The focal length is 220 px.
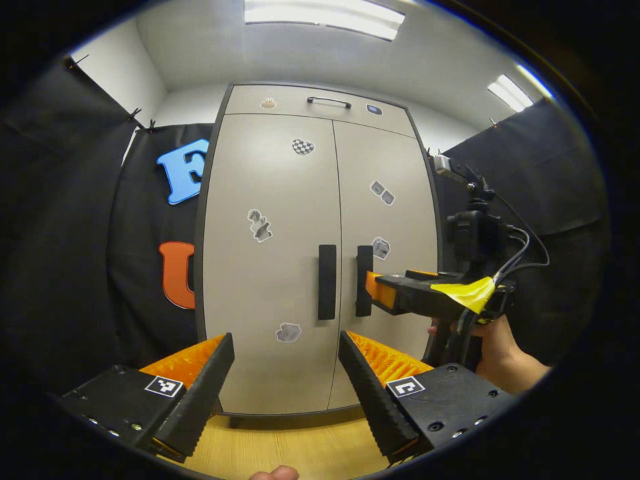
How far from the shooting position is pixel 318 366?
0.35 meters

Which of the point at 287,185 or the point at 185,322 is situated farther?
the point at 185,322

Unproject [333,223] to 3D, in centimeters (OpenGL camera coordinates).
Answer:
(2.4, 3.4, -39.3)

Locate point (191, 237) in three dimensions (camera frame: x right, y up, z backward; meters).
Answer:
(-0.518, 0.013, -0.748)

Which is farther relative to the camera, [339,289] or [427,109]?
[427,109]

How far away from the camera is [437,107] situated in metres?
1.72

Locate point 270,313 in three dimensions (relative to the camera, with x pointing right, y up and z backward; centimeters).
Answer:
(-8.4, -14.6, -34.4)

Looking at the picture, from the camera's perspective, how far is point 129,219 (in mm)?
638

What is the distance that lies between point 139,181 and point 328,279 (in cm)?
96.9

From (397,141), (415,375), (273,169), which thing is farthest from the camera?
(397,141)

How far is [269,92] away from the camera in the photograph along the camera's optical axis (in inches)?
15.99

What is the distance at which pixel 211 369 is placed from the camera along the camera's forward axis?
8.6 centimetres

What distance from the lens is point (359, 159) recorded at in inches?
16.93

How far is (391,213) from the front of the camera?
429mm

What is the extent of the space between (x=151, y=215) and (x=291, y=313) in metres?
0.79

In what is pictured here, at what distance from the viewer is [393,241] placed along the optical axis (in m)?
0.42

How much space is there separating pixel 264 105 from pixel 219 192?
10.75 inches

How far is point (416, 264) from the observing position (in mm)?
429

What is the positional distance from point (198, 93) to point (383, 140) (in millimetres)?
1534

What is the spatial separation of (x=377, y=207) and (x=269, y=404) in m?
0.53

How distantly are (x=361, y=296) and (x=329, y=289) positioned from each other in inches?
2.68

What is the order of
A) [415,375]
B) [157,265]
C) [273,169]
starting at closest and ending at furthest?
[415,375]
[273,169]
[157,265]
